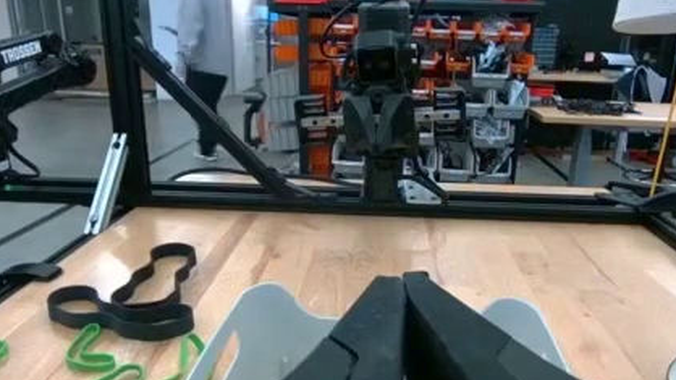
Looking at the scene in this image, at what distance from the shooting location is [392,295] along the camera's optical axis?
9.0cm

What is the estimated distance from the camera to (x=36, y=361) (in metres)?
0.401

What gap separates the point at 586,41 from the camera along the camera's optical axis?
3.559 meters

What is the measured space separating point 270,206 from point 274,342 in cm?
39.0

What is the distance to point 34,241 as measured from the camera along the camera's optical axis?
2.714 meters

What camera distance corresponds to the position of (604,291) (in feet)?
1.690

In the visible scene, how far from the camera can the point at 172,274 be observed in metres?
0.546

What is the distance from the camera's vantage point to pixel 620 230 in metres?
0.680

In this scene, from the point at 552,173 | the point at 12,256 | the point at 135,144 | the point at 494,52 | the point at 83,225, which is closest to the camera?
the point at 83,225

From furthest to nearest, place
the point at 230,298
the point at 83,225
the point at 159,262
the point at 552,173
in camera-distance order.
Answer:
the point at 552,173, the point at 83,225, the point at 159,262, the point at 230,298

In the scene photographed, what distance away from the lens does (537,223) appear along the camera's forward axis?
0.698 meters

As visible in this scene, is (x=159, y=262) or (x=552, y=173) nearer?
(x=159, y=262)

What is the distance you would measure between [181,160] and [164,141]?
336 mm

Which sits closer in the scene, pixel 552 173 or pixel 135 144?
pixel 135 144

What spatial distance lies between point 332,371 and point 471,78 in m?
2.158

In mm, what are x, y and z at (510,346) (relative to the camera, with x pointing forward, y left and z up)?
(69, -23, -21)

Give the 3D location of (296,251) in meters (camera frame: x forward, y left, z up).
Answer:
(0.608, 0.048, -0.072)

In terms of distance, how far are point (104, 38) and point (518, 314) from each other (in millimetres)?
614

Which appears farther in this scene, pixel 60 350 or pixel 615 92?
pixel 615 92

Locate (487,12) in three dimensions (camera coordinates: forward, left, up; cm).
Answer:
(207.1, -59.4, 70.5)

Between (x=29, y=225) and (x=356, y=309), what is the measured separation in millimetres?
3085

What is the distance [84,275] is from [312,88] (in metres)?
2.005

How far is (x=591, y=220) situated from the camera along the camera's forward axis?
0.705 metres
